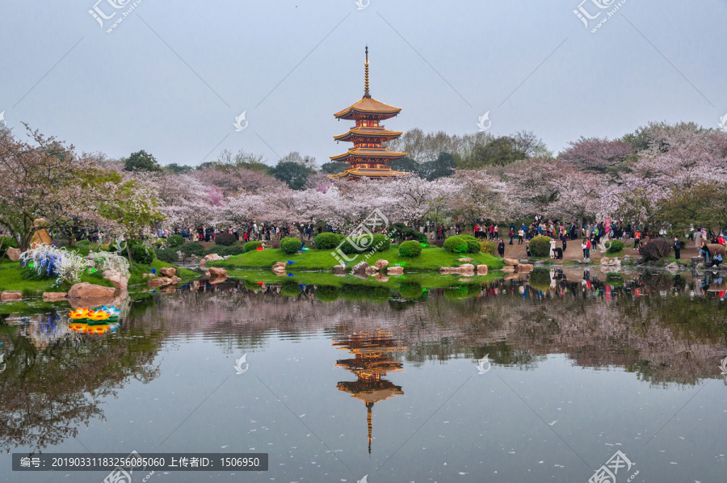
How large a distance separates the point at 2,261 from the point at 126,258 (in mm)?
5540

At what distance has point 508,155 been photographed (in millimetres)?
73312

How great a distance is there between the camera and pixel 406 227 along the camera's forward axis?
150 feet

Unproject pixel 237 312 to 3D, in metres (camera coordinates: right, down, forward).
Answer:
(-4.26, 2.43, 19.84)

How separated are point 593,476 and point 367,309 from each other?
43.4ft

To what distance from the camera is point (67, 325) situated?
55.8 ft

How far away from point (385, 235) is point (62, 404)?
3464 centimetres

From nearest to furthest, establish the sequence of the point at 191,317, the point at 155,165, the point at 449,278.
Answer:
the point at 191,317
the point at 449,278
the point at 155,165

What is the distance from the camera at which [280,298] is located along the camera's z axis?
2412 centimetres

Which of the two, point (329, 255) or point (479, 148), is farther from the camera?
point (479, 148)

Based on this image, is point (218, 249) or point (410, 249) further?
point (218, 249)

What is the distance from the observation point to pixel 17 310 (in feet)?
66.6

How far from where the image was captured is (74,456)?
768 centimetres

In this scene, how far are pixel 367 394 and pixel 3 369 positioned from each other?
7505 mm

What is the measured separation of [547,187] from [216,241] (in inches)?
1199

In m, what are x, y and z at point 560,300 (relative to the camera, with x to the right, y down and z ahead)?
(7.18, 2.14, 21.34)

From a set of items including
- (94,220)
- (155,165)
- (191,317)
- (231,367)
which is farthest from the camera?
(155,165)

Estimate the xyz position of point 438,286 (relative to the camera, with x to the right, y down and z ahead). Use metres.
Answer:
(3.57, 2.14, 27.97)

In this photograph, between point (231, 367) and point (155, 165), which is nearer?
point (231, 367)

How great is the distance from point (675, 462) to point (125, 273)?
25.9 m

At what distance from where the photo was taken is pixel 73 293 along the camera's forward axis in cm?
2405

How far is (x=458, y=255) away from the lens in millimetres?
38906

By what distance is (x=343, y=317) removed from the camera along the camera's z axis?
60.0 feet
